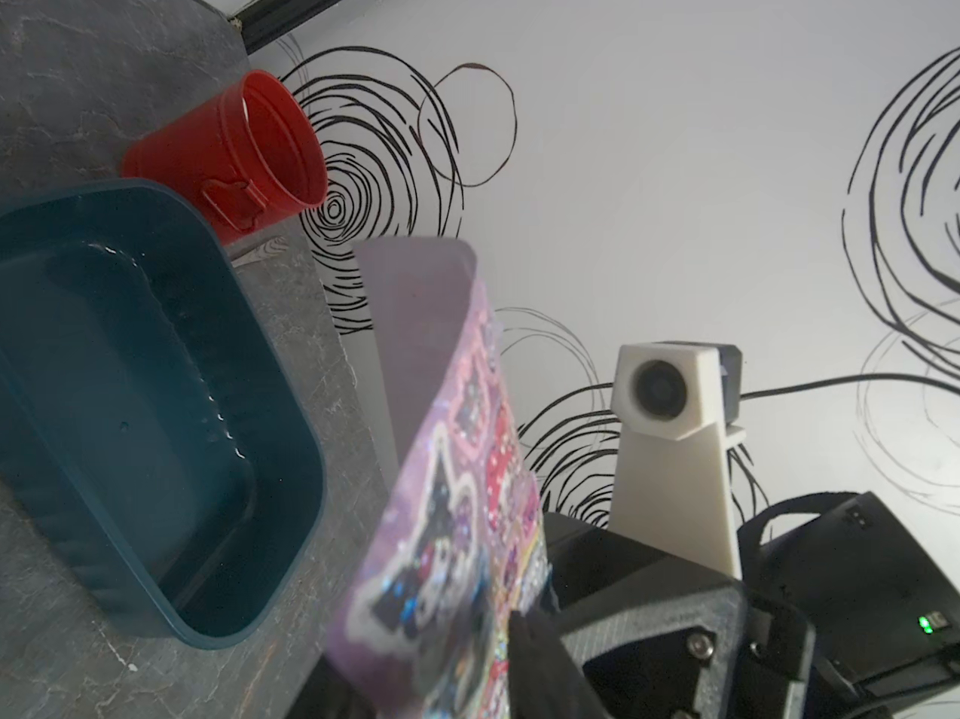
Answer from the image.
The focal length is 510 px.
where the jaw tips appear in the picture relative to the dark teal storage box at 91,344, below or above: Below.
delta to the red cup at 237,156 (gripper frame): Left 5.3 inches; up 1.6 inches; forward 11.5 inches.
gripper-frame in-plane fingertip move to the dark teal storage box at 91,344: Left 8.4 inches; down 2.0 inches.
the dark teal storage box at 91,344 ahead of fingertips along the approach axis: 8.4 inches.
